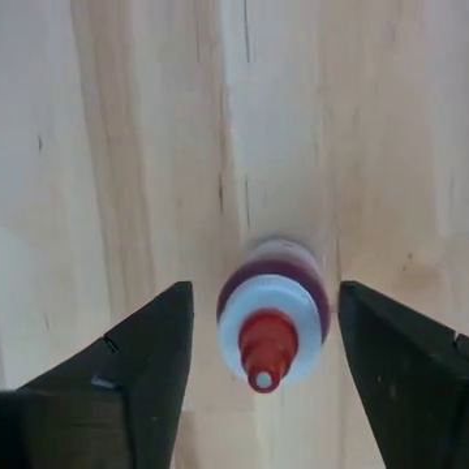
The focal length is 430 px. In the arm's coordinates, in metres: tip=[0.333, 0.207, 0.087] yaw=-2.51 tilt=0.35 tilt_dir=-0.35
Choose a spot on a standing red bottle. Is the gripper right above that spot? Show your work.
Standing red bottle: at (270, 313)
Going straight down, the gripper lands at: (281, 293)
Offset right in the picture ≈ -0.004 m
Offset up in the picture ≈ -0.005 m
Picture right, in the arm's axes = (cos(yaw), sin(yaw)) = (cos(-2.51), sin(-2.51)) = (-0.807, -0.590)
Picture up, in the arm's axes = (-sin(yaw), cos(yaw)) = (0.590, -0.807)
Move = offset right * picture right + offset up * picture up = -0.004 * (-0.807, -0.590) + (-0.005) * (0.590, -0.807) = (0.000, 0.006) m
New position = tip + move = (0.333, 0.207) + (0.000, 0.006) = (0.333, 0.213) m
Length of the move = sqrt(0.000^2 + 0.006^2) = 0.006 m
Lined up (within 0.02 m)? 0.006 < 0.02, so yes
